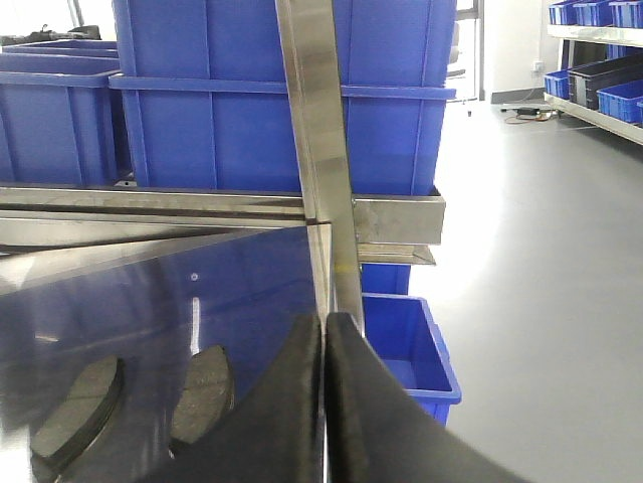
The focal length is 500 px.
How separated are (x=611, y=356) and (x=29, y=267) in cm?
187.8

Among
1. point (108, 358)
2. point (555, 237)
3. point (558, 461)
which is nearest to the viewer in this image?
point (108, 358)

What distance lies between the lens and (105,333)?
46.1cm

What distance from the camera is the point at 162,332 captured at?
1.490 feet

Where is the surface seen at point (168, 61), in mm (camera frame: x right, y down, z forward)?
(-205, -219, 678)

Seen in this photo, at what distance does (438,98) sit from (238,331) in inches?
16.85

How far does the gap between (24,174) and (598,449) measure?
1.588 metres

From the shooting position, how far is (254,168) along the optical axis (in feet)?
2.407

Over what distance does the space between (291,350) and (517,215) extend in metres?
3.135

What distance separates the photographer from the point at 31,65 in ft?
2.706

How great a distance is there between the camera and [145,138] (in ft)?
2.368

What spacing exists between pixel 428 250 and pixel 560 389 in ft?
3.955

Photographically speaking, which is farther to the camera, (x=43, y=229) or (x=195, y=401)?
(x=43, y=229)

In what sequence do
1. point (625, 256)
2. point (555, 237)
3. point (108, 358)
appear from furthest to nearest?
point (555, 237)
point (625, 256)
point (108, 358)

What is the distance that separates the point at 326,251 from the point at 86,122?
0.405 m

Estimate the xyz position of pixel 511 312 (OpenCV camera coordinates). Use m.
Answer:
(0.797, 0.366, 2.108)

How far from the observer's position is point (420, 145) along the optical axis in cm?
73.1

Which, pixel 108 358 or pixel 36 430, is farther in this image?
pixel 108 358

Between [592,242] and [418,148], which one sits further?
[592,242]

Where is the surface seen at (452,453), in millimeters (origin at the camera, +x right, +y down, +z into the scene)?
(16, 28, 63)

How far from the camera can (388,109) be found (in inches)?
27.83

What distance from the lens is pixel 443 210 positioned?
28.35 inches

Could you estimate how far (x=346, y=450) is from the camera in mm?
68
